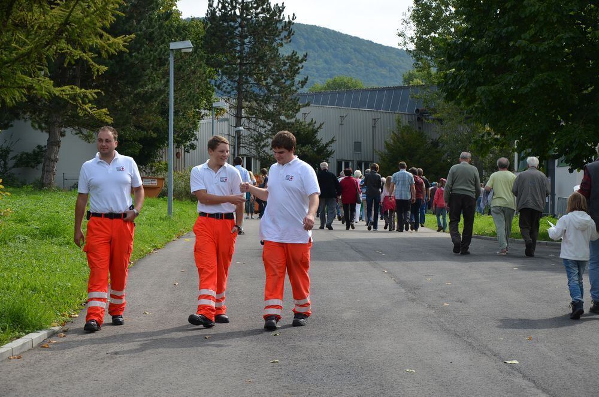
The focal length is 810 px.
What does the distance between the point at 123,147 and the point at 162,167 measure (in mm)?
4107

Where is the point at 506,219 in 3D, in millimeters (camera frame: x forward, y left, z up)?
(15875, -4045, -404)

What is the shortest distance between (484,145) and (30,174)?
27.9 m

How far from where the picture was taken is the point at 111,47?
976 centimetres

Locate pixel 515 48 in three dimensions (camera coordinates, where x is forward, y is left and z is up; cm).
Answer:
(1992, -530, 368)

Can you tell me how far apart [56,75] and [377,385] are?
3035 centimetres

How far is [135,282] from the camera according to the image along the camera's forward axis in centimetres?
1067

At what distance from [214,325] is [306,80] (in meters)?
49.2

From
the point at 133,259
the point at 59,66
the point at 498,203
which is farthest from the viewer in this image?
the point at 59,66

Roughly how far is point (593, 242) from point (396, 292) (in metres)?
2.38

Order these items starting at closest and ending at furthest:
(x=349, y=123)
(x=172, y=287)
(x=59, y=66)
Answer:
(x=172, y=287) < (x=59, y=66) < (x=349, y=123)

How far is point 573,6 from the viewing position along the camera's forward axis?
18578mm

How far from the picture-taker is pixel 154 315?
8172 millimetres

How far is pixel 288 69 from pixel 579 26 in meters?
37.5

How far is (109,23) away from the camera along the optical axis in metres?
8.95

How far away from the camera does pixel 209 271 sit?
24.7 ft

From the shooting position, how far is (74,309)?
8406 millimetres

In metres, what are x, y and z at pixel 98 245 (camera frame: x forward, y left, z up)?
(7.55, 1.87, -0.44)

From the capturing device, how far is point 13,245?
519 inches

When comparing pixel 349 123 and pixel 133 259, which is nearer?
pixel 133 259

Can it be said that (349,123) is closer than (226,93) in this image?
No

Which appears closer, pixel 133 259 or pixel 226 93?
pixel 133 259

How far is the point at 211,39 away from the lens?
5416 centimetres
